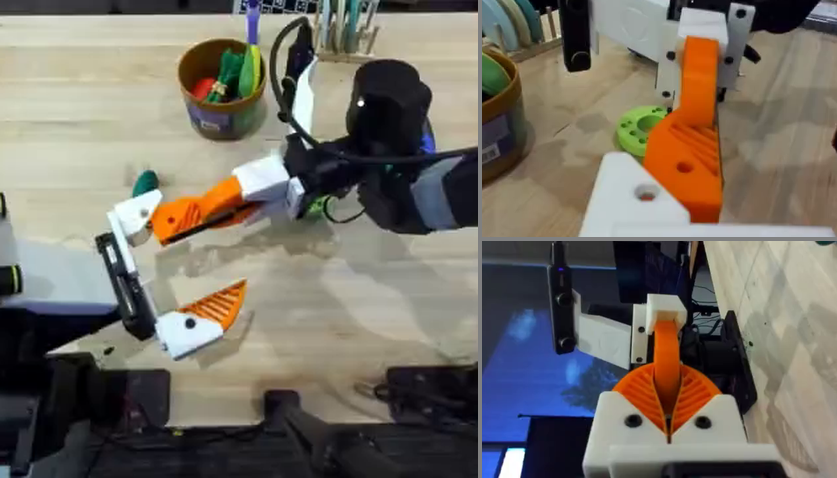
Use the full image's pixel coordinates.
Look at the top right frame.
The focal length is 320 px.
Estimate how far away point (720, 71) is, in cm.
26.2
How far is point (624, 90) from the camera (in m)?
0.51
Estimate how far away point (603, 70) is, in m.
0.56
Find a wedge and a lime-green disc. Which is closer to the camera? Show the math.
Wedge: at (692, 141), depth: about 17.2 cm
Lime-green disc: at (640, 127), depth: about 42.5 cm
Compare the depths: 17.2 < 42.5
Closer: wedge
